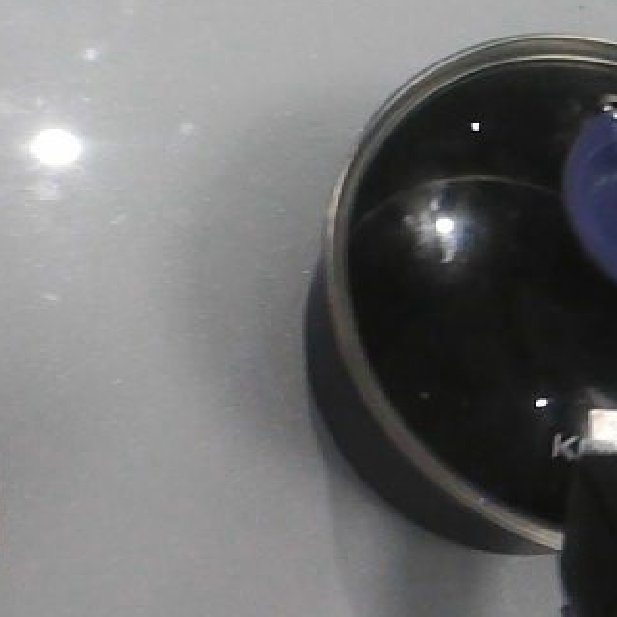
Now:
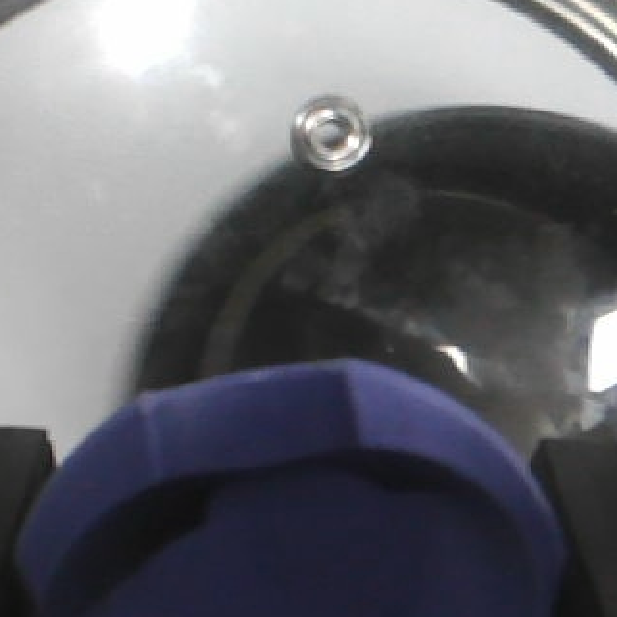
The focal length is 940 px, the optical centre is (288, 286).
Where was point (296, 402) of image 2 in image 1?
moved
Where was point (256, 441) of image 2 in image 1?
moved
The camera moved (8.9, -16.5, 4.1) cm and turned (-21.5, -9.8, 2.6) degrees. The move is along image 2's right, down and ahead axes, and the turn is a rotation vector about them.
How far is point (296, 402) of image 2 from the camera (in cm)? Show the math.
Same point in image 1: it moved, so can't triangulate
Depth ~ 8.7 cm
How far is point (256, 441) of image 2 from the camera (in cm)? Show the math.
Same point in image 1: it moved, so can't triangulate
Depth ~ 8.7 cm
